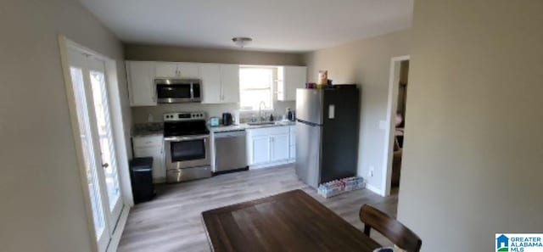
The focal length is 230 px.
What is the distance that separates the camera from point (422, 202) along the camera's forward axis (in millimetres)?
1814

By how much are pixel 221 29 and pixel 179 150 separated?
2190 mm

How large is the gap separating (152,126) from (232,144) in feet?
4.92

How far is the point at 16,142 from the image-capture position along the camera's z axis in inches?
39.6

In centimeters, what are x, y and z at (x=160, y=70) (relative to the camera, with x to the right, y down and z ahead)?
(-189, -96, 400)

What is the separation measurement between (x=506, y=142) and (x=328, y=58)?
3441mm

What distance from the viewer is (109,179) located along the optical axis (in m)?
2.80

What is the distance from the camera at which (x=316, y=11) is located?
227cm

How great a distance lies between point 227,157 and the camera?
173 inches

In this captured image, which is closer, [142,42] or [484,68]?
[484,68]

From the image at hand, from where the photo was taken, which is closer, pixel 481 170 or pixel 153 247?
pixel 481 170

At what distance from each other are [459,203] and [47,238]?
7.93 feet

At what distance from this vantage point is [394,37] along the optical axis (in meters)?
3.13

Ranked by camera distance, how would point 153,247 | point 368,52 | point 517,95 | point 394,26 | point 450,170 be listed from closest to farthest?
1. point 517,95
2. point 450,170
3. point 153,247
4. point 394,26
5. point 368,52

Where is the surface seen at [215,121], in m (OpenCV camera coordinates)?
(-1.08, -0.08, 4.56)

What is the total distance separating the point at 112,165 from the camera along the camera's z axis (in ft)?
9.51

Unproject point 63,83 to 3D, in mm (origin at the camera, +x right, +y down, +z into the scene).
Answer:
(-1349, -275, 1516)

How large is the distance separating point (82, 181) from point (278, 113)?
404 cm

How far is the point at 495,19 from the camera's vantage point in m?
1.30

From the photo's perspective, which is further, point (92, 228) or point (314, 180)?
point (314, 180)

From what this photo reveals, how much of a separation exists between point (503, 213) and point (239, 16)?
2558 mm

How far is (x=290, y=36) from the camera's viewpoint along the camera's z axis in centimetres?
336

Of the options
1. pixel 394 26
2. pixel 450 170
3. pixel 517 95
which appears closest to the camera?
pixel 517 95
